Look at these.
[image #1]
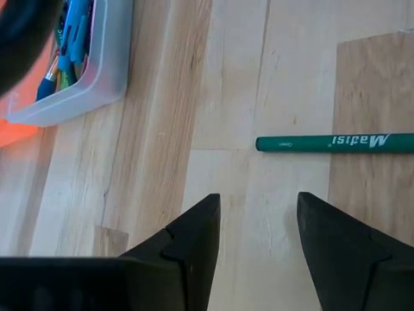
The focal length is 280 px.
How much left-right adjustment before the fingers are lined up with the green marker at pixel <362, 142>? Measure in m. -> Best guess: 0.045 meters to the right.
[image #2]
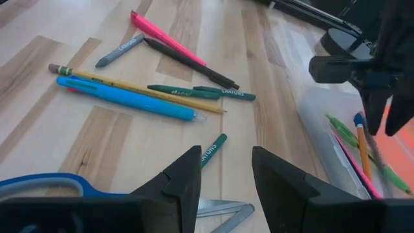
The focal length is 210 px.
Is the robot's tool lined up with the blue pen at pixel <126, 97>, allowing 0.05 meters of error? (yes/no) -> No.
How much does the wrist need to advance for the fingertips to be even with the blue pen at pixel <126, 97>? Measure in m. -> Something like 0.106 meters.
